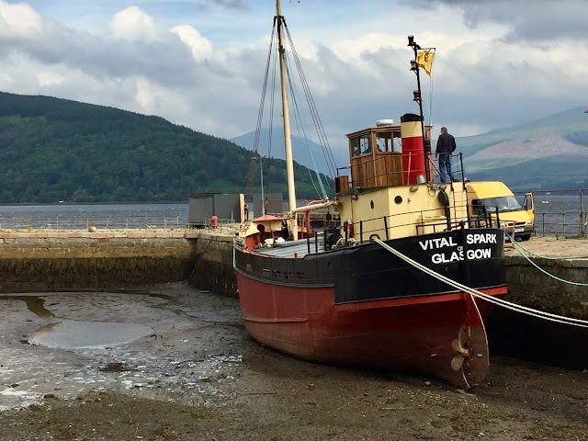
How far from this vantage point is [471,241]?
1642cm

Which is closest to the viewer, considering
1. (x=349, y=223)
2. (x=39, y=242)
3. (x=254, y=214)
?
(x=349, y=223)

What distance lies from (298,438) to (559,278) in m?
7.51

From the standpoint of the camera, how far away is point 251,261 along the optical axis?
22.4 metres

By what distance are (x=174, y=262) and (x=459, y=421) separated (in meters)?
24.7

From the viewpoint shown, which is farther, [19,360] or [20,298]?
[20,298]

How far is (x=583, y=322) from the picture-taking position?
14.8 metres

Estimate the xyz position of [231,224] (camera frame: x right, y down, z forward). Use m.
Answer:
(-3.54, 0.24, 44.03)

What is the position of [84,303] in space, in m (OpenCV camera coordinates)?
(-8.63, 3.43, 31.88)

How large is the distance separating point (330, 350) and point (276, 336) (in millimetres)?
2797

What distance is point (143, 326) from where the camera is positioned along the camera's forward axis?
1030 inches

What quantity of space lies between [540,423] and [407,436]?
8.31ft

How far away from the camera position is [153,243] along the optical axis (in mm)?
37312

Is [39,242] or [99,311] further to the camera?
[39,242]

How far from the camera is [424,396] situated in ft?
51.8

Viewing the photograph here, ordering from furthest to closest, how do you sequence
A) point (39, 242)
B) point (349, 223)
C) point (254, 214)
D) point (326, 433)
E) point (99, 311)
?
point (254, 214) → point (39, 242) → point (99, 311) → point (349, 223) → point (326, 433)

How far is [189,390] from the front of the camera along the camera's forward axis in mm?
17094

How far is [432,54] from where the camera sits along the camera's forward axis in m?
19.1

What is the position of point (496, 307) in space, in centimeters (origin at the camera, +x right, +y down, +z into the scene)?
(492, 211, 1877)

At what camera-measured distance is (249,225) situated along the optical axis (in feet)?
88.4

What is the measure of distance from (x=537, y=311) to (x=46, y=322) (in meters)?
18.4

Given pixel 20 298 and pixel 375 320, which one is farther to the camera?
pixel 20 298

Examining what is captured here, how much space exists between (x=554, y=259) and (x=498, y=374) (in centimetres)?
298
